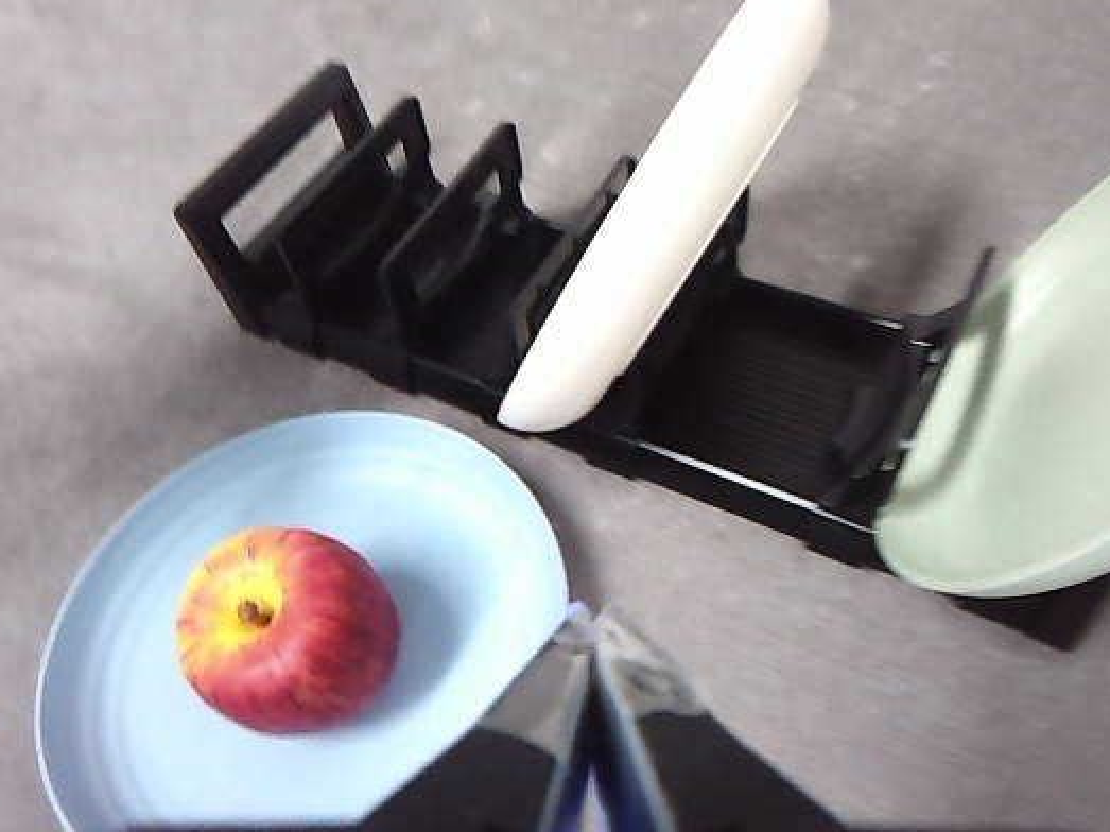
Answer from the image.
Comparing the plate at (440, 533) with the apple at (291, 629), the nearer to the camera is the apple.
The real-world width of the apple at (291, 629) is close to 7 cm.
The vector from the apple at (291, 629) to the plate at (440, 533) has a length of 10 cm.
